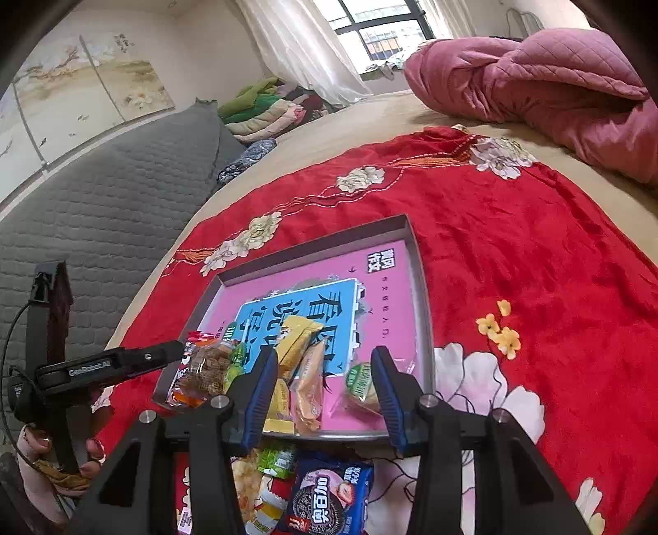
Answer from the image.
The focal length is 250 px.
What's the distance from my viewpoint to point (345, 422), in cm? 16.3 cm
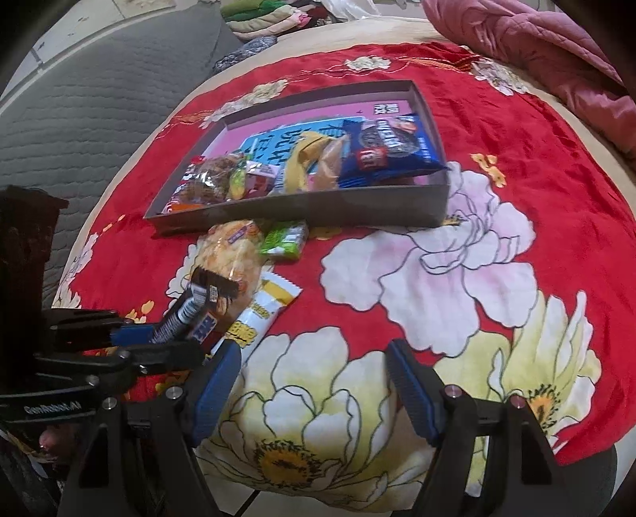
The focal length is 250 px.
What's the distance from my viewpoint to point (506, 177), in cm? 15.9 cm
